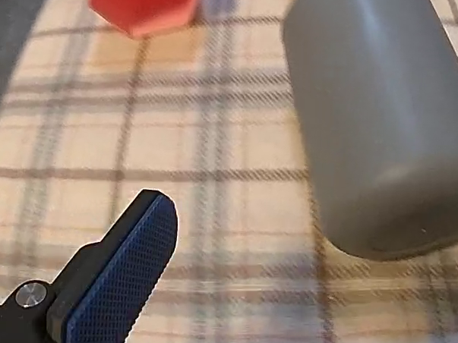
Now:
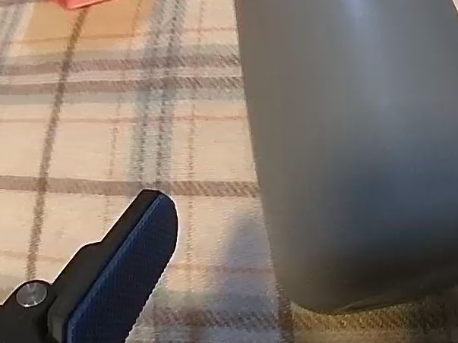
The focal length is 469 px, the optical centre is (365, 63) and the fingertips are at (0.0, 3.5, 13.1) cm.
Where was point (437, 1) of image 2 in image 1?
[435, 35]
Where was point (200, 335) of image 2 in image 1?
[253, 284]
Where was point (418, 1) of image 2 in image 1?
[422, 35]
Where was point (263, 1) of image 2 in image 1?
[307, 35]
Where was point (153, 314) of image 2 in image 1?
[214, 270]
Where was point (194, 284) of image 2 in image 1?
[249, 245]
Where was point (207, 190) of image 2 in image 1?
[258, 175]
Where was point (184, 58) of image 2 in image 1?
[235, 78]
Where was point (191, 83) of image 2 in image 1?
[242, 97]
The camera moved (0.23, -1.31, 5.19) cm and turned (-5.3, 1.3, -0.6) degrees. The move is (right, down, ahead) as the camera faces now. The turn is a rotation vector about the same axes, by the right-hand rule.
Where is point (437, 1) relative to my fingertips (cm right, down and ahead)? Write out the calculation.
In image 1: (435, 35)
Lens distortion: too large to triangulate
Depth ≈ 12.5 cm
Right of the camera = (x − centre x) × depth ÷ focal length = (437 − 365) × 12.5 ÷ 469 = 1.9 cm
Down from the camera = (y − centre y) × depth ÷ focal length = (1 − 63) × 12.5 ÷ 469 = -1.7 cm
Offset = (right, down, depth) − fingertips = (1.9, -1.7, 12.5) − (0.0, 3.5, 13.1) = (1.9, -5.2, -0.6) cm
Between the fingers? no
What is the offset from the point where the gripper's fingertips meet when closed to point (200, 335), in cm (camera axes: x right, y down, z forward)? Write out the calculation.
In image 1: (253, 284)
Lens distortion: too large to triangulate
Depth ≈ 12.0 cm
Right of the camera ≈ -5.1 cm
Down from the camera ≈ 8.4 cm
Offset = (right, down, depth) − fingertips = (-5.1, 8.4, 12.0) − (0.0, 3.5, 13.1) = (-5.1, 4.9, -1.1) cm
Between the fingers? no
